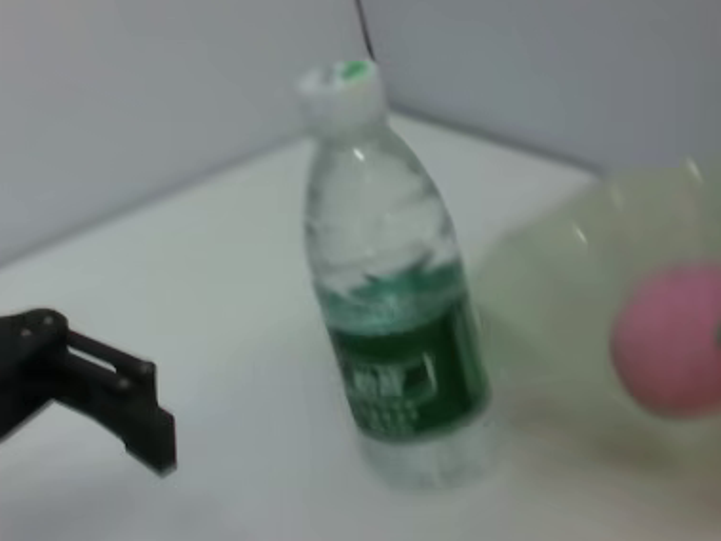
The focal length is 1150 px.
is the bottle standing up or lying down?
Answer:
It's standing upright, though it looks slightly tilted in the camera view.
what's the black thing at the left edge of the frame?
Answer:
Probably part of the gripper
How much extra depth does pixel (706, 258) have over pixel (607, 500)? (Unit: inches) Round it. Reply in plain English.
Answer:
The additional distance from the camera to pixel (706, 258), beyond pixel (607, 500), is 4 inches.
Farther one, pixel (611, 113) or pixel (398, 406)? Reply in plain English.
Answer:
Between pixel (611, 113) and pixel (398, 406), the greater distance from the camera belongs to pixel (611, 113).
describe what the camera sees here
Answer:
A clear plastic bottle with a green label and white cap stands on a white surface, with pale grey walls or panels behind it. To the right is a pale greenish bowl-like object with a round pink item at it, and a black gripper part pokes in from the left. The image is fairly blurry.
